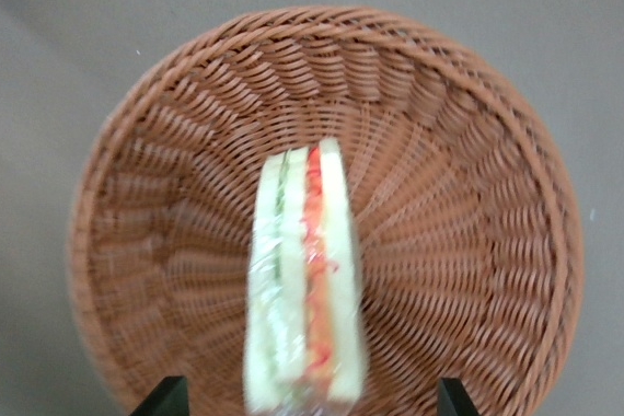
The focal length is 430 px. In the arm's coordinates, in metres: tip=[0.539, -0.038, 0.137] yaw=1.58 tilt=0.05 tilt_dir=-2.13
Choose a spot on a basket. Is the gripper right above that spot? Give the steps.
Basket: pixel (487, 200)
Where the gripper would land: (319, 372)
Gap right in the picture ≈ 0.097 m
Gap up in the picture ≈ 0.065 m
Picture right, in the arm's axes = (cos(yaw), sin(yaw)) = (cos(1.58), sin(1.58)) = (-0.009, 1.000)
Picture up, in the arm's axes = (-sin(yaw), cos(yaw)) = (-1.000, -0.009)
Move = gap right · picture right + gap up · picture up = 0.097 · (-0.009, 1.000) + 0.065 · (-1.000, -0.009) = (-0.066, 0.096) m
Target = tip + move = (0.539, -0.038) + (-0.066, 0.096) = (0.473, 0.058) m
Distance to move = √((-0.066)² + 0.096²) = 0.116 m
Lined up (within 0.02 m)? 0.116 ≥ 0.02, so no
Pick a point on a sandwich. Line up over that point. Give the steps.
Sandwich: pixel (303, 324)
Where the gripper would land: (319, 372)
Gap right in the picture ≈ -0.008 m
Gap up in the picture ≈ 0.016 m
Picture right, in the arm's axes = (cos(yaw), sin(yaw)) = (cos(1.58), sin(1.58)) = (-0.009, 1.000)
Picture up, in the arm's axes = (-sin(yaw), cos(yaw)) = (-1.000, -0.009)
Move = gap right · picture right + gap up · picture up = -0.008 · (-0.009, 1.000) + 0.016 · (-1.000, -0.009) = (-0.016, -0.008) m
Target = tip + move = (0.539, -0.038) + (-0.016, -0.008) = (0.523, -0.046) m
Distance to move = √((-0.016)² + (-0.008)²) = 0.018 m
Lined up already (within 0.02 m)? 0.018 < 0.02, so yes
